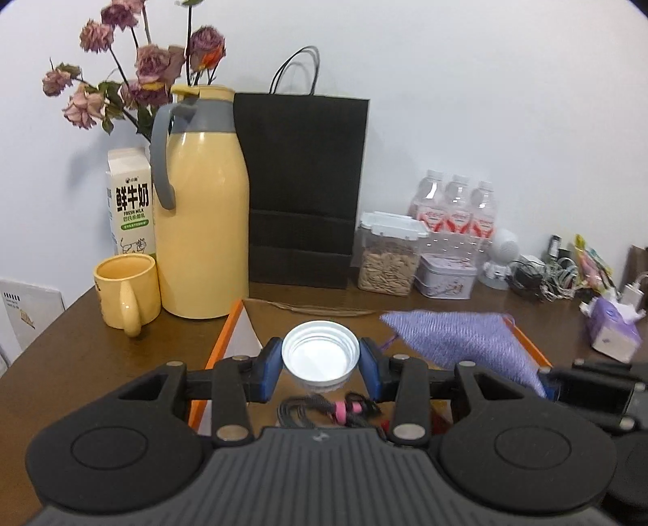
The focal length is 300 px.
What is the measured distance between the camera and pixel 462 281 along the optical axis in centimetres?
52.9

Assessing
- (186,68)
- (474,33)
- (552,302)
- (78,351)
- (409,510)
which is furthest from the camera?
(552,302)

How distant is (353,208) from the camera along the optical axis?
48.8 centimetres

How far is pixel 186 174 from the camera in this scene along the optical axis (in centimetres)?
32.4

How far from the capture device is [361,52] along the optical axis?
481mm

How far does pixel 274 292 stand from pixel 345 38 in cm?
51.5

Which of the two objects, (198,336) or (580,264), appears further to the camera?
(580,264)

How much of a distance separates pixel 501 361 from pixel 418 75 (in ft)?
1.919

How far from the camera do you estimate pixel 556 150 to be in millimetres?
549

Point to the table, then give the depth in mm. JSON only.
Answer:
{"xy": [81, 348], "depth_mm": 289}

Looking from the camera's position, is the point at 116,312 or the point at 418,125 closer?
the point at 116,312

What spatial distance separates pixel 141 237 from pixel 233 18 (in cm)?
47.8

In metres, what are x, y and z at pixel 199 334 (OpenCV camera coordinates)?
(-0.159, 0.083, 0.366)

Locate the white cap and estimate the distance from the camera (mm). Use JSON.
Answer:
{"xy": [321, 356], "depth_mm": 148}

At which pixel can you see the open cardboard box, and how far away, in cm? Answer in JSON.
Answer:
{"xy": [227, 344], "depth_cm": 25.5}

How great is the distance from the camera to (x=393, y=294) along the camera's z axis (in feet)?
1.741

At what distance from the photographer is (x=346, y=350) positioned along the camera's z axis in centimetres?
15.0

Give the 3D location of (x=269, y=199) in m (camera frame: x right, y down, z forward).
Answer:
(-0.088, -0.119, 0.489)

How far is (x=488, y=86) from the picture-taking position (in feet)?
1.641

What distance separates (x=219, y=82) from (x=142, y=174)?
25.0 cm
